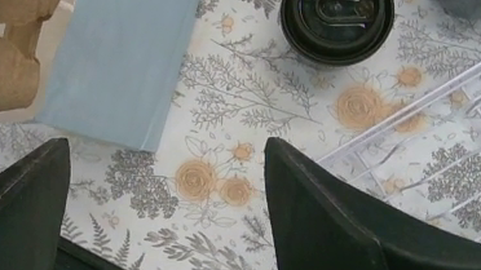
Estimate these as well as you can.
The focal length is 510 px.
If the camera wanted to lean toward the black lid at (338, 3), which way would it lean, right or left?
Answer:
right
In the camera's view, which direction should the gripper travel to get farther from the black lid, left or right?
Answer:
left
